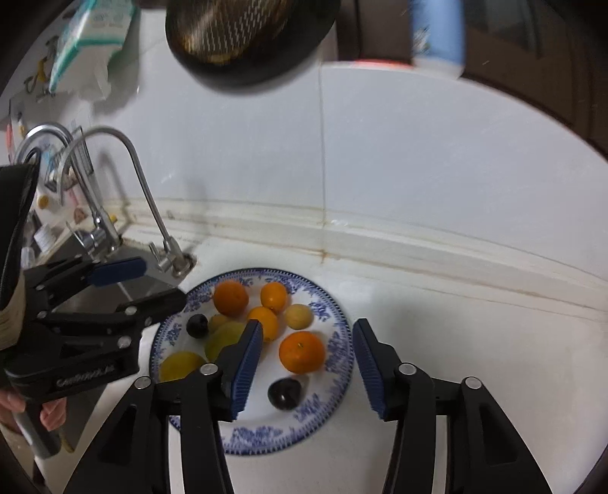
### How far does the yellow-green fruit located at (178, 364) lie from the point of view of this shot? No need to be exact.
17 centimetres

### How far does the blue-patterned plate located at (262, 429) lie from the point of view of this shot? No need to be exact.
16 centimetres

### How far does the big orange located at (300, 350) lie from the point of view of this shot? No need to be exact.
19 centimetres

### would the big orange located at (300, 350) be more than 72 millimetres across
No

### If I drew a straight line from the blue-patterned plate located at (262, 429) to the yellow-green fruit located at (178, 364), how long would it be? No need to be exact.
9 centimetres

